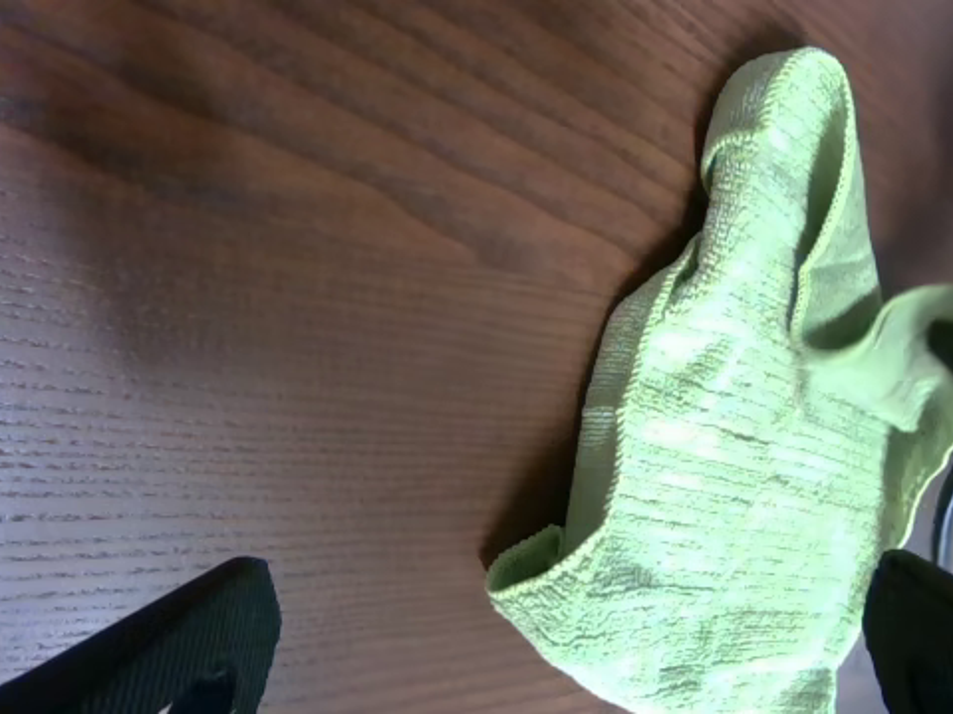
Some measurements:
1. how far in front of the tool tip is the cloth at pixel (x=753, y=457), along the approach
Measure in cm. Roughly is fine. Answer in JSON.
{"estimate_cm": 17}
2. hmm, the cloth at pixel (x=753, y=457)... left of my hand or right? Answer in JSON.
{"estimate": "right"}
